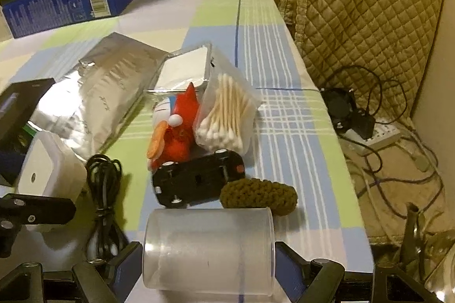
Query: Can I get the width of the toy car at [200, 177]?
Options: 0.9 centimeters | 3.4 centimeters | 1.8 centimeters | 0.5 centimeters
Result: 3.4 centimeters
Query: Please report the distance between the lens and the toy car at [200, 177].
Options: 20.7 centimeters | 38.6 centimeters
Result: 20.7 centimeters
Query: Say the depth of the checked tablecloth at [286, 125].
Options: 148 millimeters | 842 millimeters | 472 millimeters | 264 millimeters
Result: 264 millimeters
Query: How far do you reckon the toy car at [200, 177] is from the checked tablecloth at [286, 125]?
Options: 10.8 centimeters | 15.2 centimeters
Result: 10.8 centimeters
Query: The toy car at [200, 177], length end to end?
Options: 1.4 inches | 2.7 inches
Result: 2.7 inches
